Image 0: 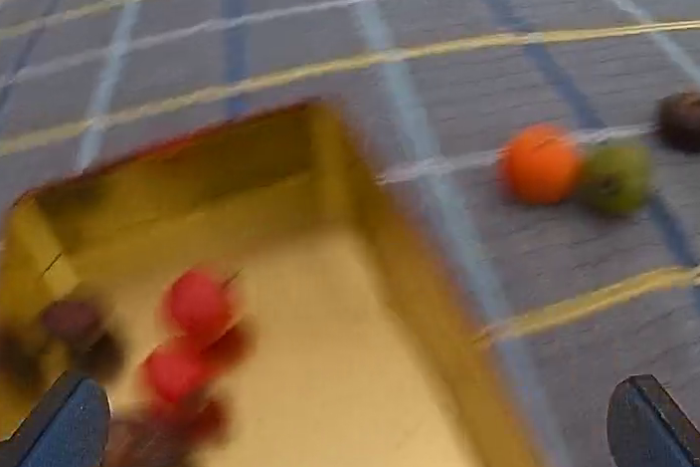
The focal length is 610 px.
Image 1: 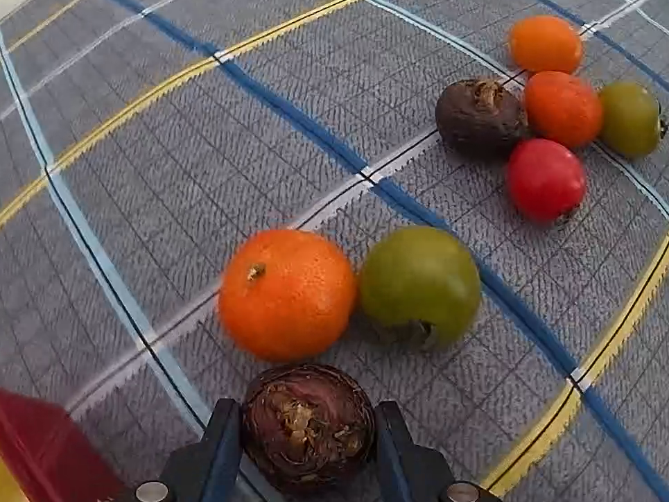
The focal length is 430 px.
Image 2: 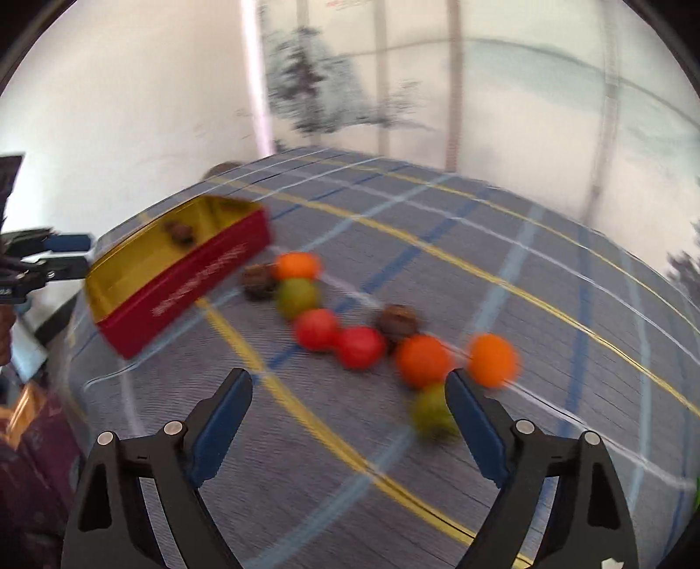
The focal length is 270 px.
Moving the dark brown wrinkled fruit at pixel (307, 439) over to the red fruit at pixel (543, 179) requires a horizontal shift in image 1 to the right.
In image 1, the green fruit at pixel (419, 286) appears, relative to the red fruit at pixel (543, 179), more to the left.
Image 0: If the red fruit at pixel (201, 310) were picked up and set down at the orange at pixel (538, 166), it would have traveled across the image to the right.
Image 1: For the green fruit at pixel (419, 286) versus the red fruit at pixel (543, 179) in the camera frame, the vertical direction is down.
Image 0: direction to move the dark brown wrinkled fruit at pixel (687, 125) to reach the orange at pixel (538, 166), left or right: left
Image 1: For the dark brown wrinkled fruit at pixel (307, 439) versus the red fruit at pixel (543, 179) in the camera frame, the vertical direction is down.
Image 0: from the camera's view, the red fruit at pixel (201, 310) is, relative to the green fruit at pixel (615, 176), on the left.
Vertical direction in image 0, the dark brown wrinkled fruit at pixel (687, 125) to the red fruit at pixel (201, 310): down.
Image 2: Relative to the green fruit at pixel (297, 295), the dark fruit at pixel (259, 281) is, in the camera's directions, 4.3 centimetres left, 1.3 centimetres up and 3.2 centimetres forward.
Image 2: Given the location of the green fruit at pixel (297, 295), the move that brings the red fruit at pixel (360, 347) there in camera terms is 4.7 centimetres left, 3.4 centimetres up and 3.0 centimetres forward.
